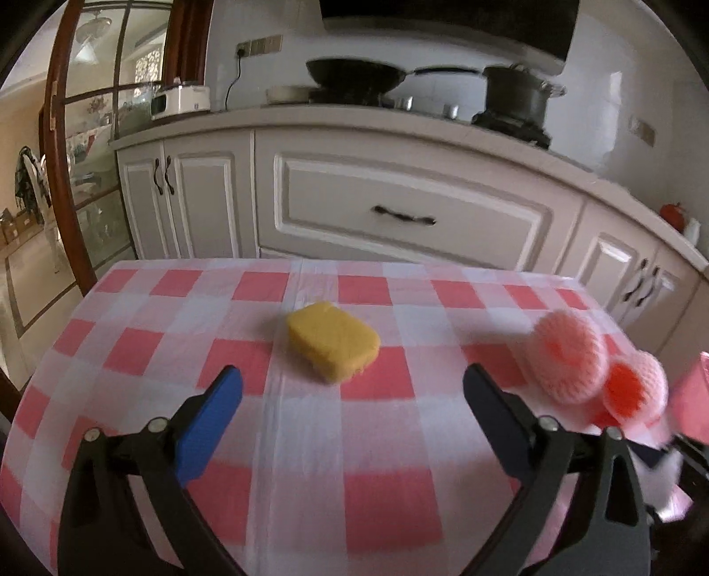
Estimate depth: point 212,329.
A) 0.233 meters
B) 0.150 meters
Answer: A) 0.233 meters
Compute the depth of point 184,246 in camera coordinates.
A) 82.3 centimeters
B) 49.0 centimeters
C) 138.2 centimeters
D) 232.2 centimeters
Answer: A) 82.3 centimeters
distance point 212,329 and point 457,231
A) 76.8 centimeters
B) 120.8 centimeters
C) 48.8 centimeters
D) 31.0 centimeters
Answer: C) 48.8 centimeters
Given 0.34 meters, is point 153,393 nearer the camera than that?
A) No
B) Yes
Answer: B) Yes
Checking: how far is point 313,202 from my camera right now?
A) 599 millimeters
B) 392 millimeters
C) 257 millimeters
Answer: A) 599 millimeters
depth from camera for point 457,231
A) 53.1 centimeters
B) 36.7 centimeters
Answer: A) 53.1 centimeters
